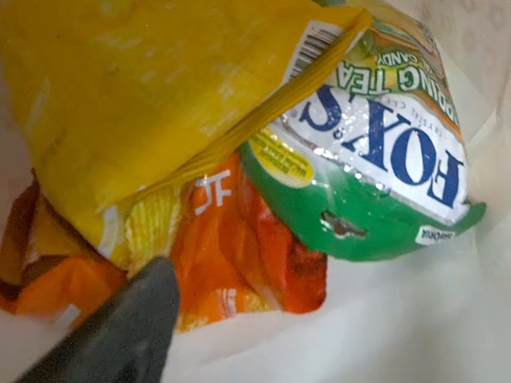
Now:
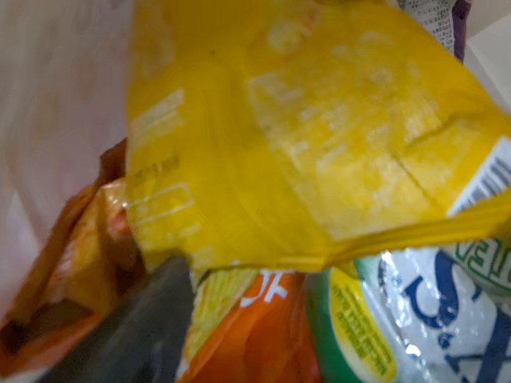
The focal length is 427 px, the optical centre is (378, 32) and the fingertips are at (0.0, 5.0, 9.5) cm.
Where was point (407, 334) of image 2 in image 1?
[311, 141]
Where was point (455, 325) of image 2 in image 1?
[342, 122]
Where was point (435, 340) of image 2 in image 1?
[331, 136]
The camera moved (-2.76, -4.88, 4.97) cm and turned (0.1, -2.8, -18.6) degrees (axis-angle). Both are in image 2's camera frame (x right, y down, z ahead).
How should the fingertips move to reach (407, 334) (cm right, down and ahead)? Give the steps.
In image 1: (311, 141)
Lens distortion: small
Corrected for the turn = (311, 141) rotated by (-0.1, 2.8, 18.6) degrees = (301, 117)
Shift in y = 117 − 334 = -217 px
Pixels from centre = 117 − 32 = 85 px
Depth = (focal length × move down − pixels from centre × move ahead) / shift = (427 × (-4.88) − 85 × 4.97) / (-217) = (-2083.76 − 422.45) / (-217) = -2506.21 / (-217) = 11.5 cm
Right of the camera ≈ 0.8 cm
Down from the camera ≈ 7.6 cm
Offset = (right, down, depth) − fingertips = (0.8, 7.6, 11.5) − (0.0, 5.0, 9.5) = (0.8, 2.6, 2.0) cm
Would the fingertips close on that exact spot? no
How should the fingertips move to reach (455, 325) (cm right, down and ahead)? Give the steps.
In image 1: (342, 122)
Lens distortion: small
Corrected for the turn = (342, 122) rotated by (-0.1, 2.8, 18.6) degrees = (336, 110)
Shift in y = 110 − 325 = -215 px
Pixels from centre = 110 − 32 = 78 px
Depth = (focal length × move down − pixels from centre × move ahead) / shift = (427 × (-4.88) − 78 × 4.97) / (-215) = (-2083.76 − 387.66) / (-215) = -2471.42 / (-215) = 11.5 cm
Right of the camera ≈ 2.1 cm
Down from the camera ≈ 7.4 cm
Offset = (right, down, depth) − fingertips = (2.1, 7.4, 11.5) − (0.0, 5.0, 9.5) = (2.1, 2.4, 2.0) cm
Would the fingertips close on that exact spot? no
